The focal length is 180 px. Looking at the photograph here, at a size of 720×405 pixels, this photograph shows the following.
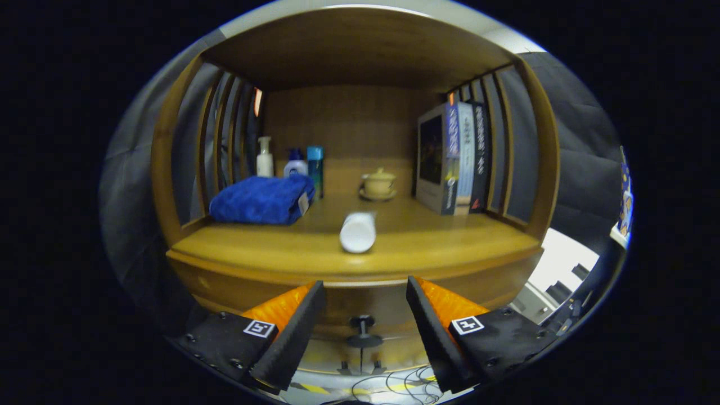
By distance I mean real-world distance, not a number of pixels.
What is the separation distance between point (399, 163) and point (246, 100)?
18.60 inches

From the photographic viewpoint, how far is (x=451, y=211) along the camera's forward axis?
0.338 metres

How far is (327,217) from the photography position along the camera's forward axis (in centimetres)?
31.7

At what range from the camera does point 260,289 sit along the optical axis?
5.51 inches

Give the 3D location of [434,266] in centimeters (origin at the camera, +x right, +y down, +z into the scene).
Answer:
(7.1, 6.7, 17.2)

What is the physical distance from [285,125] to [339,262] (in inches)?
18.58

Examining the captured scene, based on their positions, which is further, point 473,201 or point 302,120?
point 302,120

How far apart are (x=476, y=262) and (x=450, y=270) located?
1.59 inches

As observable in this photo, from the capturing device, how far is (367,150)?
0.487m

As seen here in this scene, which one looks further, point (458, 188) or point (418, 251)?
point (458, 188)

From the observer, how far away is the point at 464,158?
0.305 m

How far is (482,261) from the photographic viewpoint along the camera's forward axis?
17.2cm

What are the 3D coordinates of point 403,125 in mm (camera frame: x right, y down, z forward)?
(109, -280, 470)

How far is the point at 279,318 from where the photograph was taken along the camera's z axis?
0.080 m

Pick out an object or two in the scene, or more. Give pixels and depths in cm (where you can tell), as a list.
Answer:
- dark knob (363, 322)
- white cylinder (357, 231): 19.4 cm
- folded blue towel (261, 199): 25.8 cm
- saucer (378, 198): 42.9 cm

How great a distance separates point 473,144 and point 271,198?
1.258ft

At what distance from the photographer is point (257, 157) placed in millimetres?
411

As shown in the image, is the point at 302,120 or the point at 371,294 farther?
the point at 302,120
